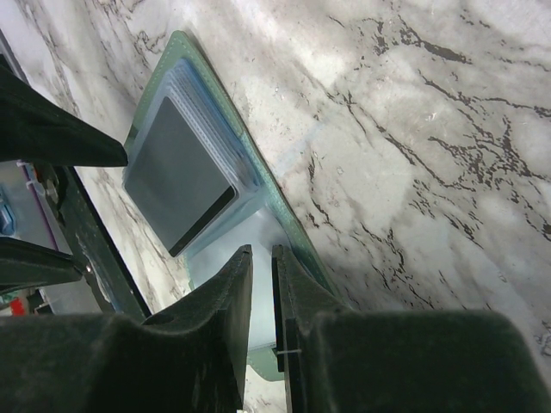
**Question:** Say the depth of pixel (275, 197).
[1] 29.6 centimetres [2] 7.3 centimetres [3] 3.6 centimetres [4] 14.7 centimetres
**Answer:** [4]

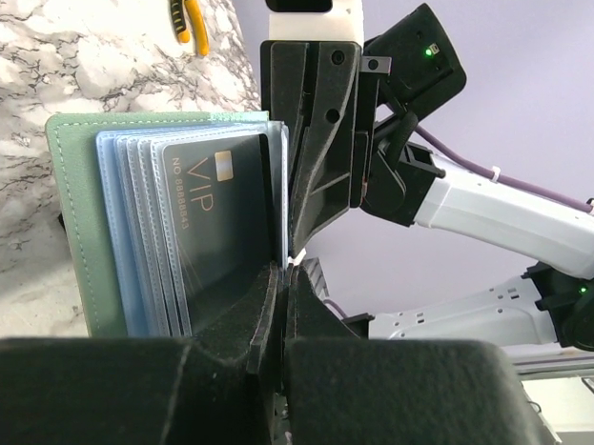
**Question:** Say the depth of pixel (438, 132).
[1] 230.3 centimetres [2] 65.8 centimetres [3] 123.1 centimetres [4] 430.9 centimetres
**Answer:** [2]

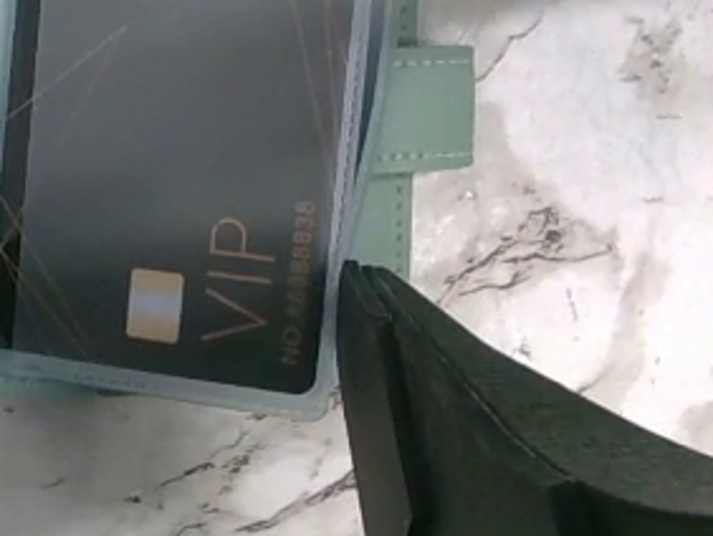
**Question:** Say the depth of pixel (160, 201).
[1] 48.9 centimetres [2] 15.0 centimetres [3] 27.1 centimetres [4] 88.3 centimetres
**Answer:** [2]

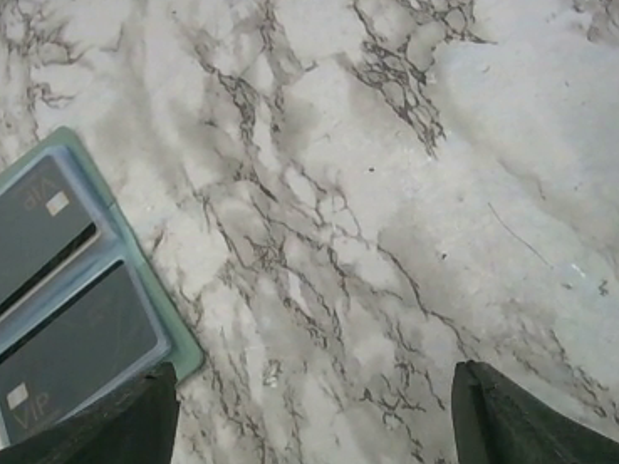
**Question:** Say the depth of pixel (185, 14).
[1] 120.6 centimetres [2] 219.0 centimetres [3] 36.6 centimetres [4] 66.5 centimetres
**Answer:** [3]

